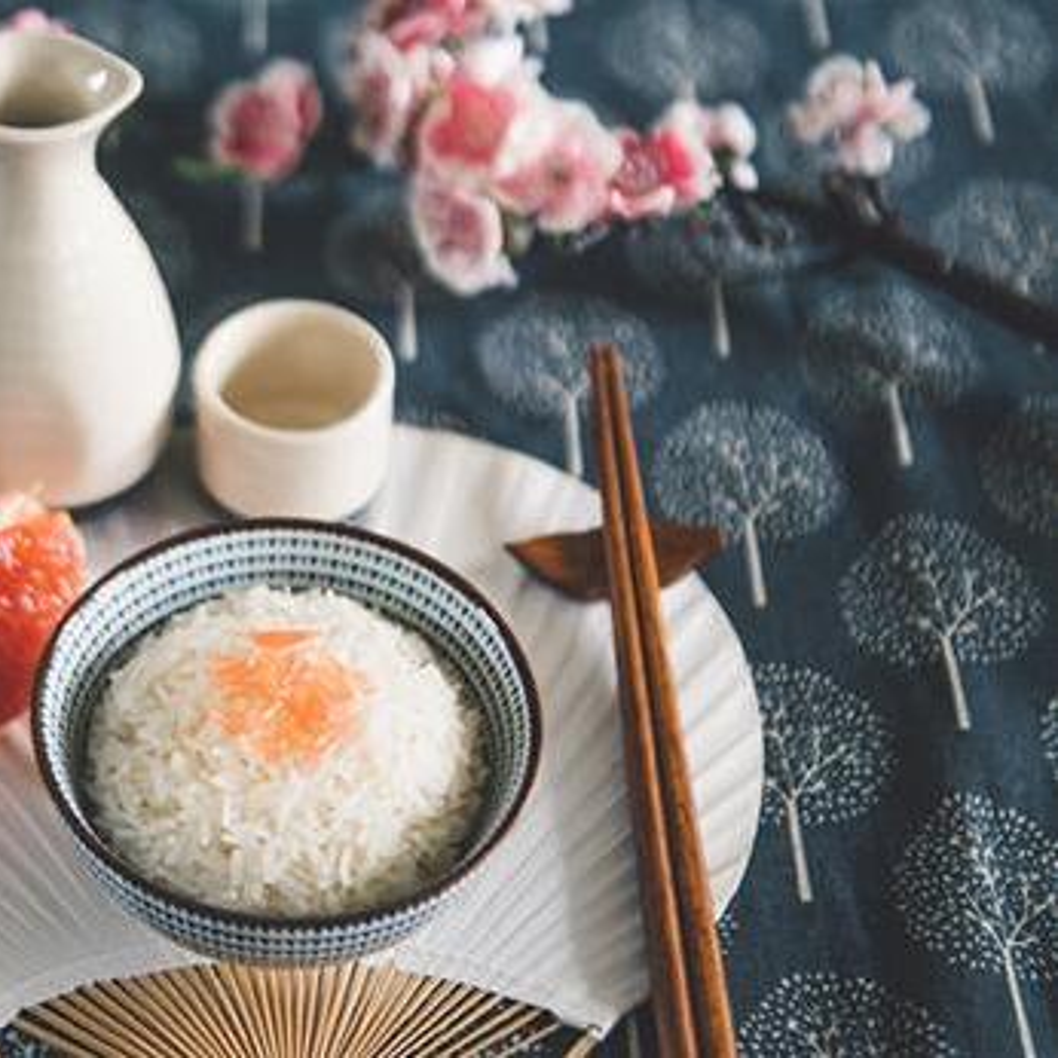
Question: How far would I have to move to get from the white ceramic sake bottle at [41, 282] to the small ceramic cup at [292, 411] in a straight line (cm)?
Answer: Approximately 8.5 cm.

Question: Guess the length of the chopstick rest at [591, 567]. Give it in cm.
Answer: Approximately 5.2 cm.

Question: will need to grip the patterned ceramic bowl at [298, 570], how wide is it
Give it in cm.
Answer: Approximately 12.0 cm.

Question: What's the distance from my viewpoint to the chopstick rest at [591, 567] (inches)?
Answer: Approximately 29.7 in.

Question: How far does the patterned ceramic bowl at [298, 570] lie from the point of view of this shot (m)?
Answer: Approximately 0.717 m.

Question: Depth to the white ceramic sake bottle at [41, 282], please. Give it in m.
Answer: Approximately 0.736 m.

